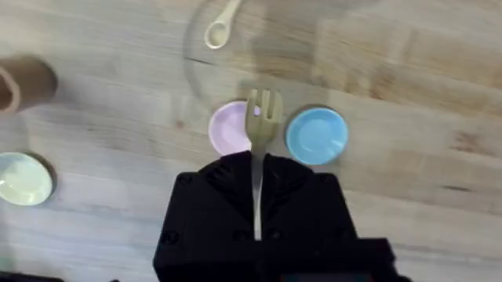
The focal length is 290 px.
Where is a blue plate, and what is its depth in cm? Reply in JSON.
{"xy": [318, 130], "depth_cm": 37.2}
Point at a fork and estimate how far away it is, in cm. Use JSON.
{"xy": [263, 120], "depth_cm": 19.5}
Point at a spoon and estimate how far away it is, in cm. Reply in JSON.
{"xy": [216, 35], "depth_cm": 32.9}
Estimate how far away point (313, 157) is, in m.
0.383
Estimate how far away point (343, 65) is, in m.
0.349
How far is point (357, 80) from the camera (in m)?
0.356
